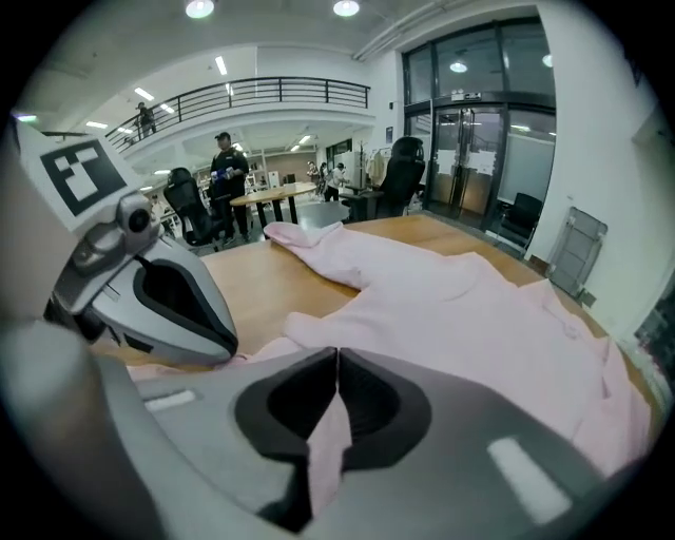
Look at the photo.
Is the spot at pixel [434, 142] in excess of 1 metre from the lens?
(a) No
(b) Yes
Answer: b
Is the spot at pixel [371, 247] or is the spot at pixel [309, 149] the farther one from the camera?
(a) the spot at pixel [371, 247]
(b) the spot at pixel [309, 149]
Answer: b
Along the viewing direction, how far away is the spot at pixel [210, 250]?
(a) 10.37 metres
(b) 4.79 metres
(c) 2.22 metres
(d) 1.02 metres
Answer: c
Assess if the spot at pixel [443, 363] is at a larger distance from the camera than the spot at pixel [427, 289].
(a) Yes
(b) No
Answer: b
